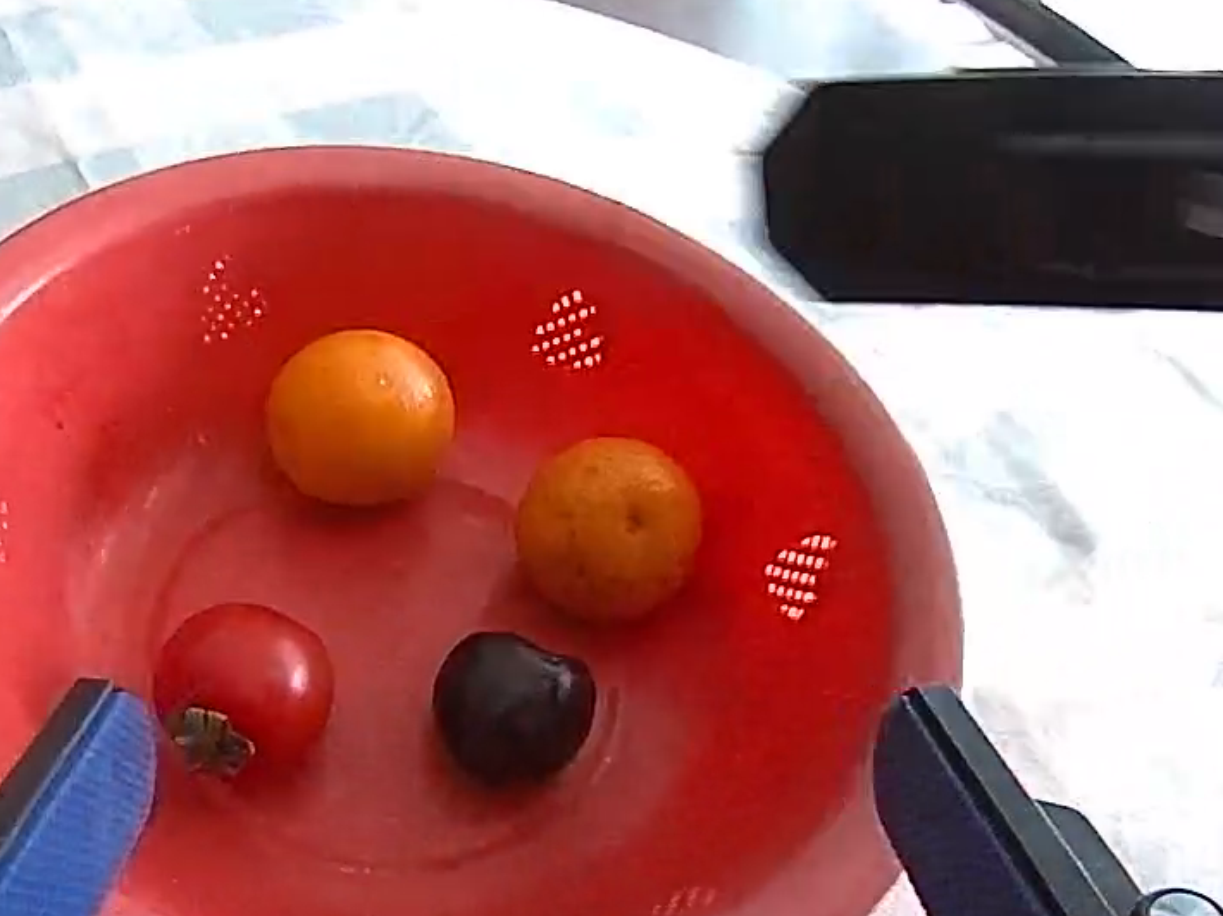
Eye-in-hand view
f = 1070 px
<question>If the dark plum and the tomato at [247, 689] swapped places, on which side of the tomato at [247, 689] would the dark plum then be in the image, left or right?</question>
<answer>left</answer>
<question>If a line-scan sensor read this frame column by column starting from the right edge, which would it capture first, the dark plum or the tomato at [247, 689]?</question>
<answer>the dark plum</answer>
<question>Nudging the red perforated basin at [28, 551] so it sits nearer the image's vertical centre line means moving it which way, right or left?</question>
<answer>right</answer>
